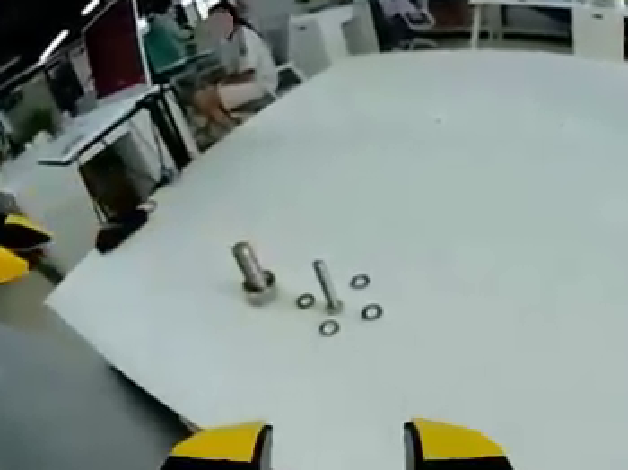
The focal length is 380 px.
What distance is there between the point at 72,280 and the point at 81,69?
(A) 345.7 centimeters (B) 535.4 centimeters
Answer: (B) 535.4 centimeters
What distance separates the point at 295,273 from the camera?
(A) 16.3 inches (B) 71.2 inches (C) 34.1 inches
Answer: (A) 16.3 inches
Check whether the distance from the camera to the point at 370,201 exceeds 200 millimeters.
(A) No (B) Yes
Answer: (B) Yes
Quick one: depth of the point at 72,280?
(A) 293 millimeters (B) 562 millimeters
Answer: (B) 562 millimeters
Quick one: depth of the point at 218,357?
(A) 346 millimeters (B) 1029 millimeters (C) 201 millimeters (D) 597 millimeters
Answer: (A) 346 millimeters
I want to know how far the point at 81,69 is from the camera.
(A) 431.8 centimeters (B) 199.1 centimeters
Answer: (A) 431.8 centimeters
